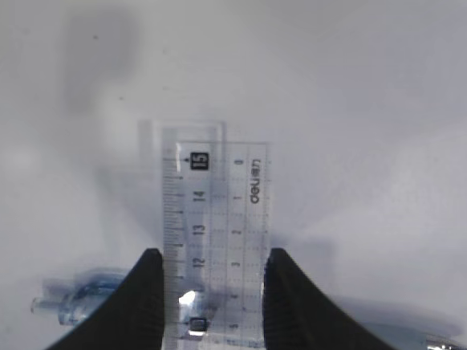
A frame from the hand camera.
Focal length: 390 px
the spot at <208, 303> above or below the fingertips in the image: below
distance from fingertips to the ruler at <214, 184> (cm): 2.6
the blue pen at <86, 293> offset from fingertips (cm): left 4.5, down 2.4, forward 1.5
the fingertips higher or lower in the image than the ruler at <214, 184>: lower
